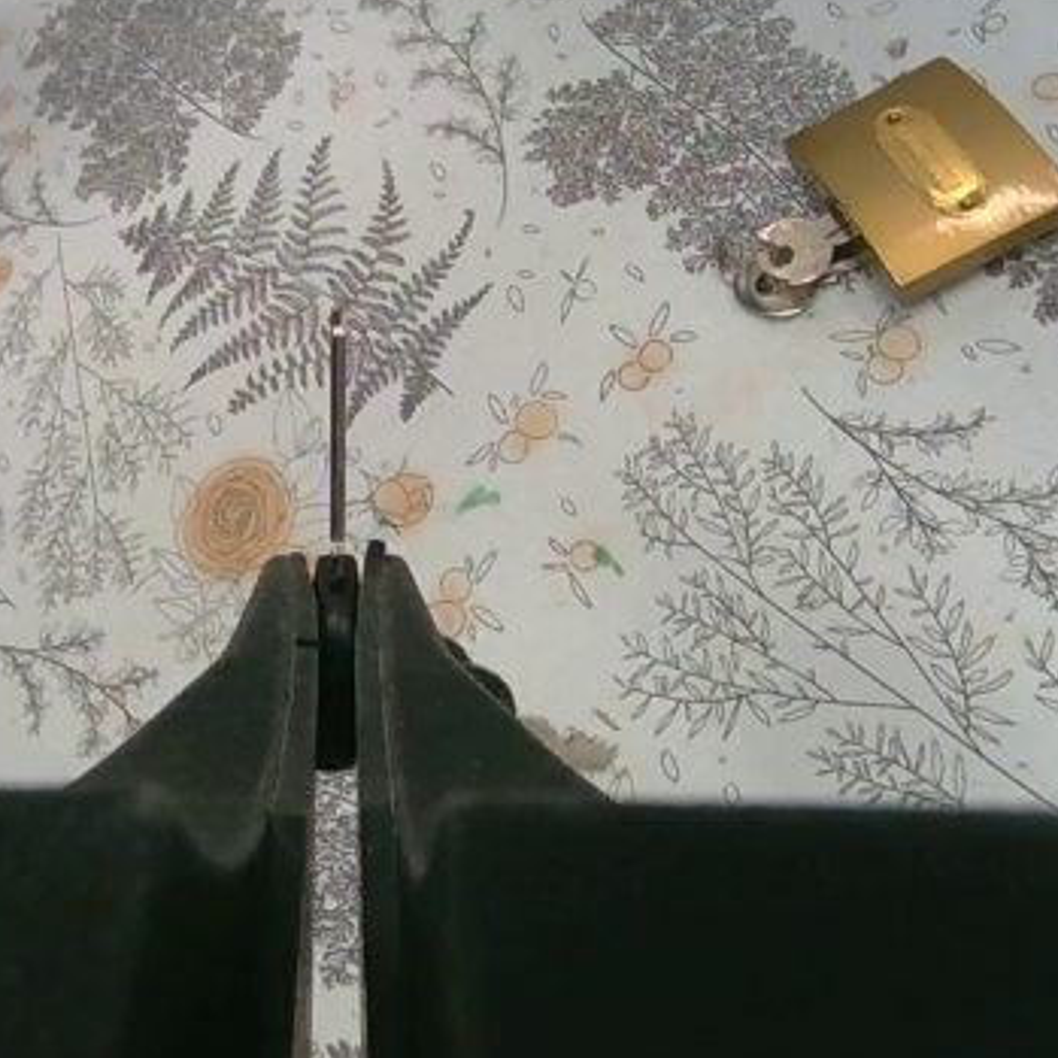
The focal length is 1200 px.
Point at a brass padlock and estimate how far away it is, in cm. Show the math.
Location: (923, 165)
Endpoints: (847, 223), (1020, 128)
Apparent size = √((1020 - 847)² + (223 - 128)²) = 197 px
True size ≈ 4.5 cm
Distance = focal length × true size / apparent size = 1200 × 4.5 / 197 = 27.4 cm
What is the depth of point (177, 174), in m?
0.444
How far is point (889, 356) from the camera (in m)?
0.293
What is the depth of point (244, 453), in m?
0.376
